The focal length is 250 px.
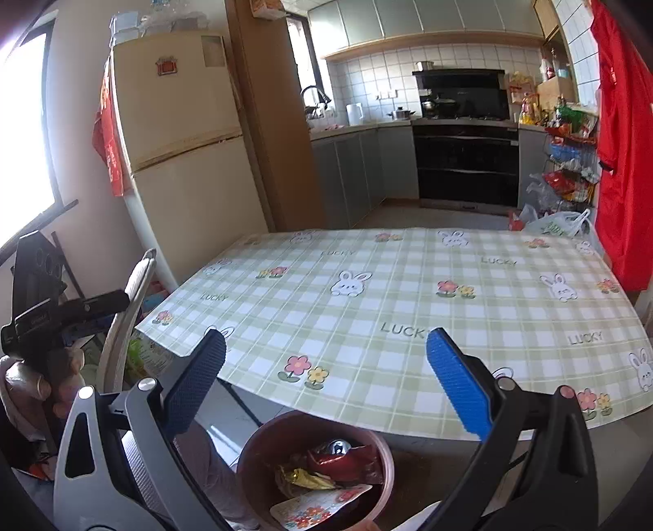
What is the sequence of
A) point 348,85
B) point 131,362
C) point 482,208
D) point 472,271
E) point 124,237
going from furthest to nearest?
1. point 348,85
2. point 482,208
3. point 124,237
4. point 131,362
5. point 472,271

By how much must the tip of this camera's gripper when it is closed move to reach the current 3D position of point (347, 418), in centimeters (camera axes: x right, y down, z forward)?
(2.5, 16.5, 14.9)

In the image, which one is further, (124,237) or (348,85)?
(348,85)

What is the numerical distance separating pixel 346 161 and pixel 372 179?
45.9 centimetres

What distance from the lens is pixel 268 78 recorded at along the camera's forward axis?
0.850 metres

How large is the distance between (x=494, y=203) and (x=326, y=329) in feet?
6.696

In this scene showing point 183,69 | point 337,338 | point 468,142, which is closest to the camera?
point 337,338

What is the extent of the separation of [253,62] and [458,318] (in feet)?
3.703

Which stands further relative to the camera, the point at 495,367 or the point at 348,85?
the point at 348,85

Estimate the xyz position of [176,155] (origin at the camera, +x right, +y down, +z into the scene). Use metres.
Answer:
(-0.509, -0.360, 0.684)

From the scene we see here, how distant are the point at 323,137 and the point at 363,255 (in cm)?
103.9

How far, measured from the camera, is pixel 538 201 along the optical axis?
1221mm

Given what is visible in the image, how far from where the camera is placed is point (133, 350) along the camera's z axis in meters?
0.803

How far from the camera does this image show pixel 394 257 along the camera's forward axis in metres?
0.596

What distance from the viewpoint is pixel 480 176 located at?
1.717 meters

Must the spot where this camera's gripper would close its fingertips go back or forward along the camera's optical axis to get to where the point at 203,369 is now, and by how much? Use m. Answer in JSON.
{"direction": "back", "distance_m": 0.041}

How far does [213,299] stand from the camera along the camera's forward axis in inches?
23.15

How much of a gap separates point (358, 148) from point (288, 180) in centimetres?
91.5

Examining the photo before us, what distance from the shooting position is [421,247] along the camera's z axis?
2.024 feet

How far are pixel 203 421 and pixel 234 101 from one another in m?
1.282

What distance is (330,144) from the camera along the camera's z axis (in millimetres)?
1449

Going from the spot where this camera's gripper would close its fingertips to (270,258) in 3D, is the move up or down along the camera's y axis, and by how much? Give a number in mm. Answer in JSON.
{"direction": "up", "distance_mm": 46}

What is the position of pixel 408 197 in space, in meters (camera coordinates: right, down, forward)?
(0.754, -0.595, 2.201)

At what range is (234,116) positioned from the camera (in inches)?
32.75

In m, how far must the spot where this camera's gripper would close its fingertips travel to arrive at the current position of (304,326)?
0.334

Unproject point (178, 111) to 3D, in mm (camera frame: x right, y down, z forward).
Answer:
(-509, -513, 636)

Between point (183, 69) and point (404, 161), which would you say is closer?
point (183, 69)
